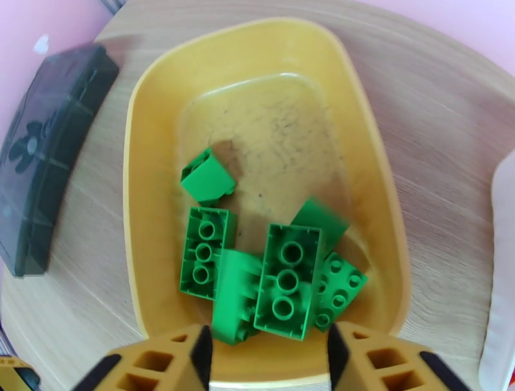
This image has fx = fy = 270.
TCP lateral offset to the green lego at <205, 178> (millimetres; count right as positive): -46
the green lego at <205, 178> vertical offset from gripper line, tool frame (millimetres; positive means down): -11
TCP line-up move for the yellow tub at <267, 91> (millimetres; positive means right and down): 0, -68
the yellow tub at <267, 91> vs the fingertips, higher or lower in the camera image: higher
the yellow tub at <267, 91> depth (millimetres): 227
